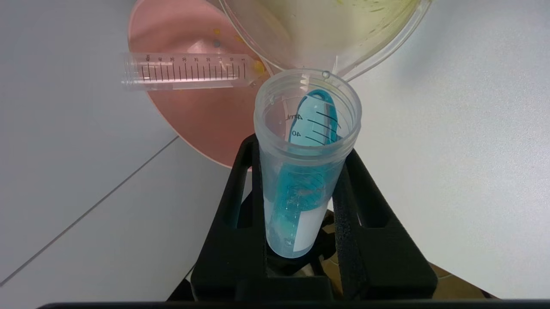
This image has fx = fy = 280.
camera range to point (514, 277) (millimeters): 263
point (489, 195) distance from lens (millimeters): 223
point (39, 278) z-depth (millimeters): 308
